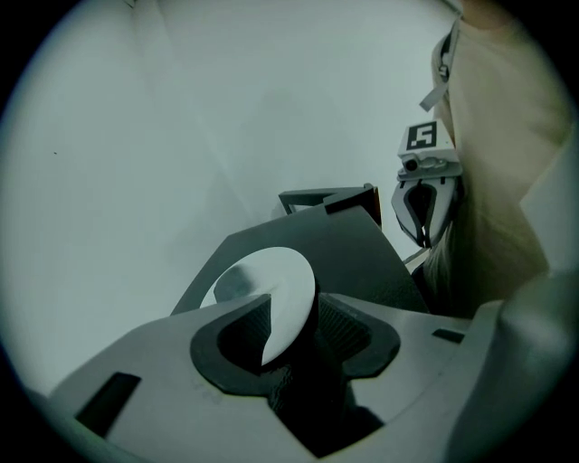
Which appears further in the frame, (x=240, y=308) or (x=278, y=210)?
(x=278, y=210)

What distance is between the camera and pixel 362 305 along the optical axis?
6.9 centimetres

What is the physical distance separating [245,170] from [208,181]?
0.153 meters

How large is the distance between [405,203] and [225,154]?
589 millimetres

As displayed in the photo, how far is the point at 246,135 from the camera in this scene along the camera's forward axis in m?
0.451

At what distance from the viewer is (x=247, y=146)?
472mm

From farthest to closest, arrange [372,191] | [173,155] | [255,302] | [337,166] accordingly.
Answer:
1. [337,166]
2. [173,155]
3. [372,191]
4. [255,302]

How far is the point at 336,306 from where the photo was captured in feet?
0.239

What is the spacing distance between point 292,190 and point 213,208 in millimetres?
334

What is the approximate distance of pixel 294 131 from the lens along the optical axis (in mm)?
475

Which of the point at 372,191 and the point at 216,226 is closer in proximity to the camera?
the point at 372,191

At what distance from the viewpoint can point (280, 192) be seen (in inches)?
22.81

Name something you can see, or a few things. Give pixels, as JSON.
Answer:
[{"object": "plate", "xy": [272, 285]}]

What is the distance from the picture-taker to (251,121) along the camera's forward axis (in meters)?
0.430

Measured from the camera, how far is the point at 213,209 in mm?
484

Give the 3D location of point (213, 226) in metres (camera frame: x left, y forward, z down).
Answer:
(0.306, 0.488, -0.019)

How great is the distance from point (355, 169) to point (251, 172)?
0.469 metres

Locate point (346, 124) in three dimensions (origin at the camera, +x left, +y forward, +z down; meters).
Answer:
(-0.233, 0.486, -0.470)
